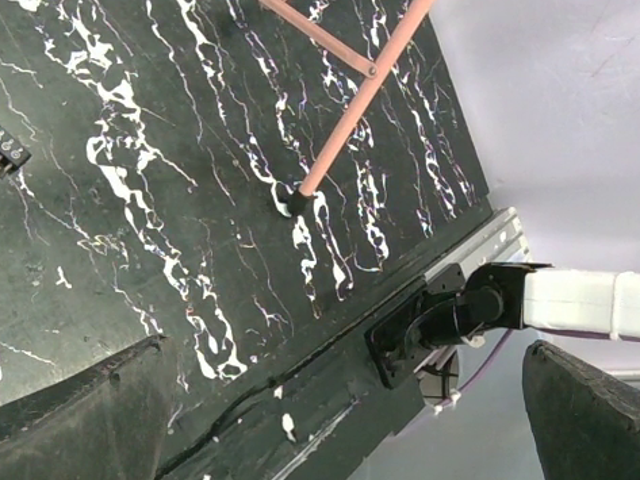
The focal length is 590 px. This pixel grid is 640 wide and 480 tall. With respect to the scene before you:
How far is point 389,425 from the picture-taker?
0.605 meters

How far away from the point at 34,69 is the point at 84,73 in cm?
3.5

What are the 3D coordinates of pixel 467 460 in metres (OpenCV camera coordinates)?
(0.182, 0.271, 0.692)

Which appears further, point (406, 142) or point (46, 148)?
point (406, 142)

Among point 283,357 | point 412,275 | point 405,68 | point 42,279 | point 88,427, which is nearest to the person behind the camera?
point 88,427

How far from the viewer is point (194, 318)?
0.471m

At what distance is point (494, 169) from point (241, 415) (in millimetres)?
541

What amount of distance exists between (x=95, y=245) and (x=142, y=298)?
2.01 inches

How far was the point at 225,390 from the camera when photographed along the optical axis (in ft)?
1.573

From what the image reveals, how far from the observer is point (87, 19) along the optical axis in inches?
17.92

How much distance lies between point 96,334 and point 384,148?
0.395m

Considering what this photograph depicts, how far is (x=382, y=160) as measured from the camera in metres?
0.677

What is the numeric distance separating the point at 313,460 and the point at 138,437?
433 mm

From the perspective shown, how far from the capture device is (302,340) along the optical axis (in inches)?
21.53

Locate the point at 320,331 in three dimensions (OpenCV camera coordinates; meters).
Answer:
(0.001, 0.089, 0.563)

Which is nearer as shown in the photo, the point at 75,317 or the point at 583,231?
the point at 75,317

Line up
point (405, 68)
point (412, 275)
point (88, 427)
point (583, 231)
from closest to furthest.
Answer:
1. point (88, 427)
2. point (412, 275)
3. point (405, 68)
4. point (583, 231)

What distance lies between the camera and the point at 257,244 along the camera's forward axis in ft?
1.735

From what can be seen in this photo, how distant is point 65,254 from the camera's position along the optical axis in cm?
41.1

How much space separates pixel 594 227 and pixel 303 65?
18.45 inches

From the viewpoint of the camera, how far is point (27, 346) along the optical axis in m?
0.383

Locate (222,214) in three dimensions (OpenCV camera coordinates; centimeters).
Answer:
(-8.2, -2.1, 50.8)
